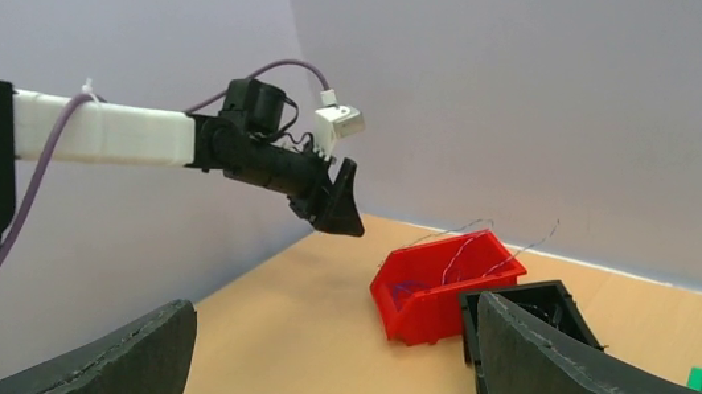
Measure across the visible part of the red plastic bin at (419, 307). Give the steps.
Actual size ≈ 18.4 cm
Edges: (378, 309), (516, 260)
Size in the image = √((516 - 378)² + (309 - 260)²) = 146 px
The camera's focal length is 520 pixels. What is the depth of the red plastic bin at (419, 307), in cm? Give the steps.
Distance from the camera = focal length · actual size / size in the image = 520 · 18.4 / 146 = 65.5 cm
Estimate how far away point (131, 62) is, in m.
0.719
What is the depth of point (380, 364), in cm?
63.4
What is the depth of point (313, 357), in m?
0.666
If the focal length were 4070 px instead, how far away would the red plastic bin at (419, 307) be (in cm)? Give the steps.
Distance from the camera = focal length · actual size / size in the image = 4070 · 18.4 / 146 = 512.9 cm
